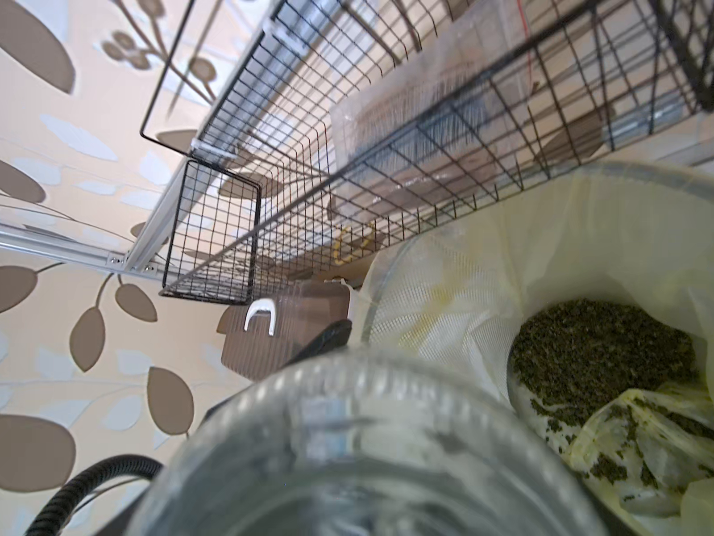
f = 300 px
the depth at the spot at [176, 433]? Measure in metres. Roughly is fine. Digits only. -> 0.70
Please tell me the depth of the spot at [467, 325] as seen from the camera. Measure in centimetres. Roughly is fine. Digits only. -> 37
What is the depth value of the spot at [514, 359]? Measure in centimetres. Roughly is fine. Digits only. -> 41
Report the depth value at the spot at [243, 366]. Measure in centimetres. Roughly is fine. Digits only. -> 61
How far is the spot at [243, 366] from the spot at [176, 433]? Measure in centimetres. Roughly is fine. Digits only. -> 27
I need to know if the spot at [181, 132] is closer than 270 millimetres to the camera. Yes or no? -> no
